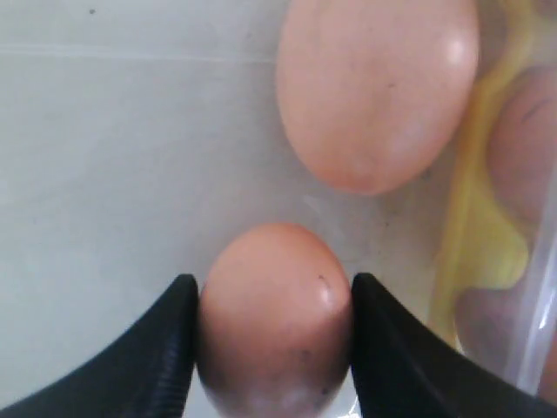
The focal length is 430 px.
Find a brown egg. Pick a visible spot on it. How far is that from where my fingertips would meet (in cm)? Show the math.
Where the fingertips would meet: at (275, 305), depth ≈ 12.0 cm
Brown egg: at (275, 305), depth ≈ 9.4 cm
Forward = object depth − fingertip depth = 9.4 − 12.0 = -2.6 cm
Right of the fingertips ≈ 0.0 cm
Down from the fingertips ≈ -0.7 cm
Total distance = √(forward² + right² + down²) = √((-2.6)² + 0.0² + (-0.7)²) = 2.7 cm
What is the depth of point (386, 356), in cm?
8.9
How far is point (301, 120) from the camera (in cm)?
10.7
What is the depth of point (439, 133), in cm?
10.4
